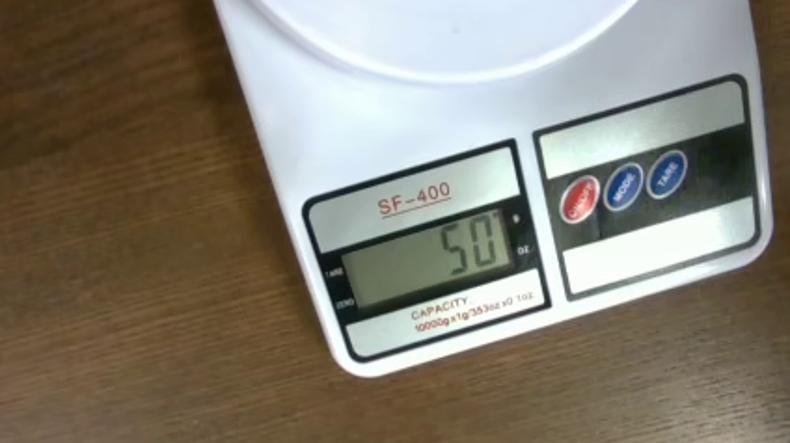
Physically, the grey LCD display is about 51 mm in length.
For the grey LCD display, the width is 18 mm.
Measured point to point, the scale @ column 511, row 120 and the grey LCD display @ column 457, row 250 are 43 mm apart.
